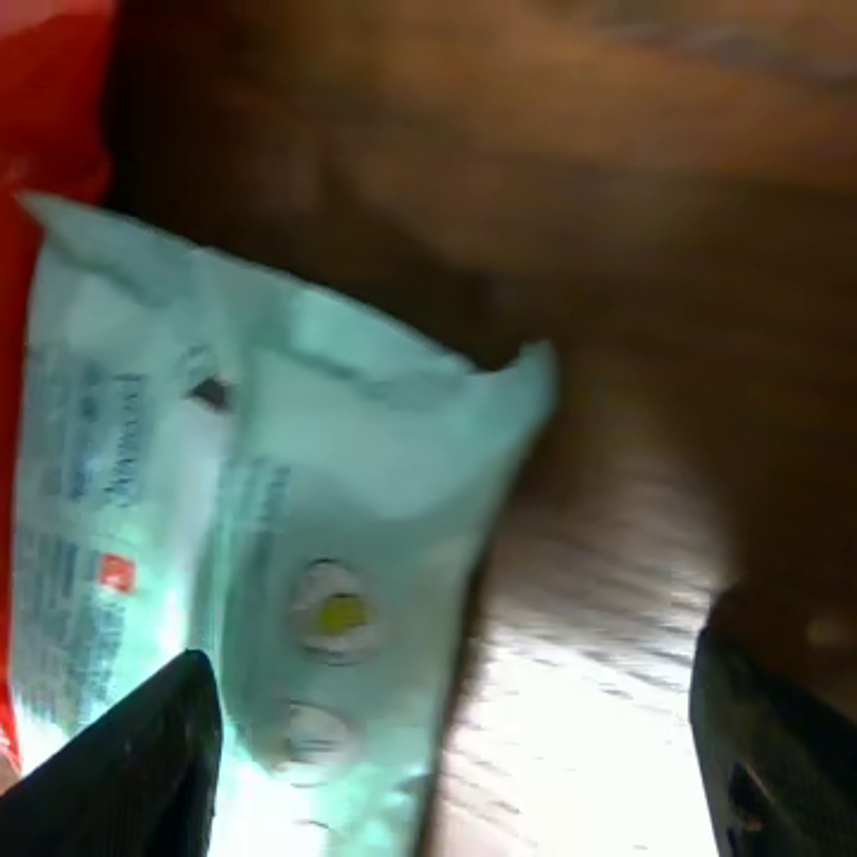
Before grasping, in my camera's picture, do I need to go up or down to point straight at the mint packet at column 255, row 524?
Up
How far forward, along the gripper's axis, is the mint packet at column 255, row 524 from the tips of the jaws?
11 millimetres
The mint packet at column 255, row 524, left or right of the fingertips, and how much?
22 millimetres left
